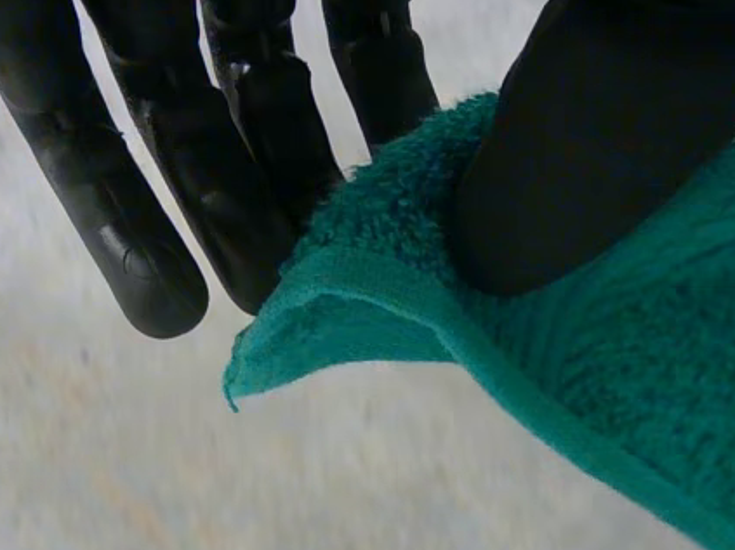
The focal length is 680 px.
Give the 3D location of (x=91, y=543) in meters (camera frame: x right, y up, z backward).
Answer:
(-0.259, -0.252, -0.612)

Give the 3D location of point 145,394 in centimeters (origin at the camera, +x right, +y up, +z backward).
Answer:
(-21.6, -11.7, -64.9)

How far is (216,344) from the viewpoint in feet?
2.161

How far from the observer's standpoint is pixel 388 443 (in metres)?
0.624

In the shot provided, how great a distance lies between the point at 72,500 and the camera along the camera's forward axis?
62.4 cm

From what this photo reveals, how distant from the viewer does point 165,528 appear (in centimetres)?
61.3

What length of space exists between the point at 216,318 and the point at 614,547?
42.2 cm

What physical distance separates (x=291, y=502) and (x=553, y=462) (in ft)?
0.792

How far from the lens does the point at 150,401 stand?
2.121ft

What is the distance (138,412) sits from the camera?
2.114 feet

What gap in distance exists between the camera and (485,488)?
23.94 inches

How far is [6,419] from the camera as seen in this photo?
64.9 centimetres

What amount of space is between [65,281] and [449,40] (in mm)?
472

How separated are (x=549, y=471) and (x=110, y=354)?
0.433m

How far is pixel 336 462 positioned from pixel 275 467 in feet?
0.188

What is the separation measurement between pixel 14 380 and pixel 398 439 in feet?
1.262

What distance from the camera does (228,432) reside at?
0.635 m

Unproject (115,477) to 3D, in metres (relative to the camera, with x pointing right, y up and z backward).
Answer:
(-0.240, -0.194, -0.628)
